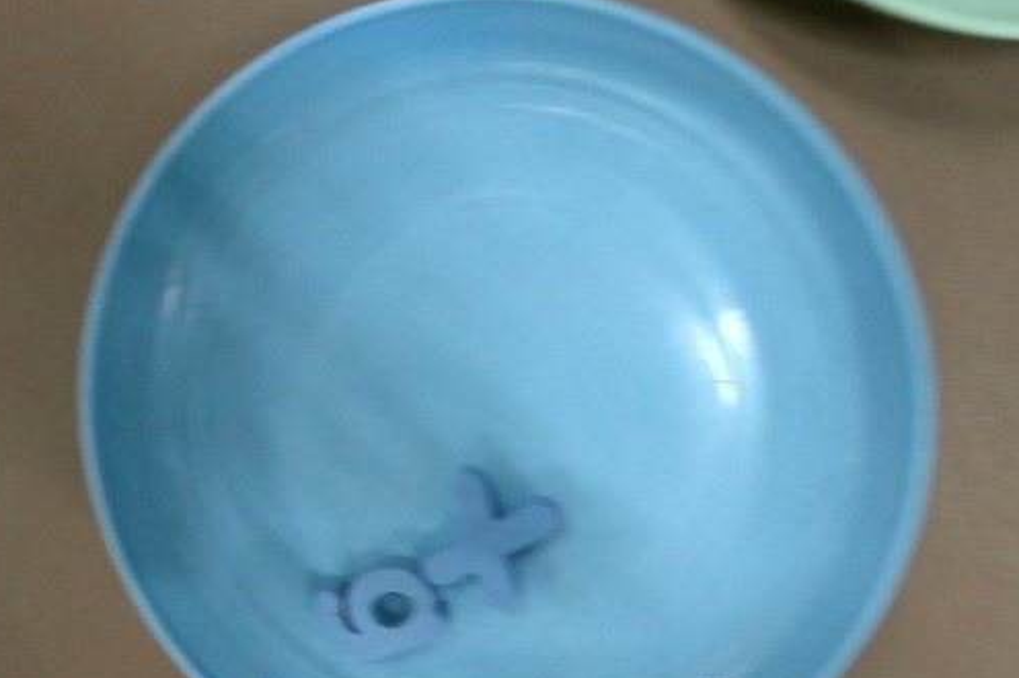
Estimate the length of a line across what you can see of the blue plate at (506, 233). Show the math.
Real size: about 19.9 cm
Edges: (149, 619), (863, 185)
Size in pixels = sqrt((863 - 149)^2 + (619 - 185)^2) = 836 px
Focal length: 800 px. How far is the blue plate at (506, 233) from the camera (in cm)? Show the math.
Distance from the camera = focal length * real size / size in pixels = 800 * 19.9 / 836 = 19.0 cm
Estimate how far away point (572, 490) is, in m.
0.212
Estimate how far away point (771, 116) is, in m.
0.173
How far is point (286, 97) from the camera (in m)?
0.186
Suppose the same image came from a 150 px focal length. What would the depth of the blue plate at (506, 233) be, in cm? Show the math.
Distance from the camera = focal length * real size / size in pixels = 150 * 19.9 / 836 = 3.6 cm
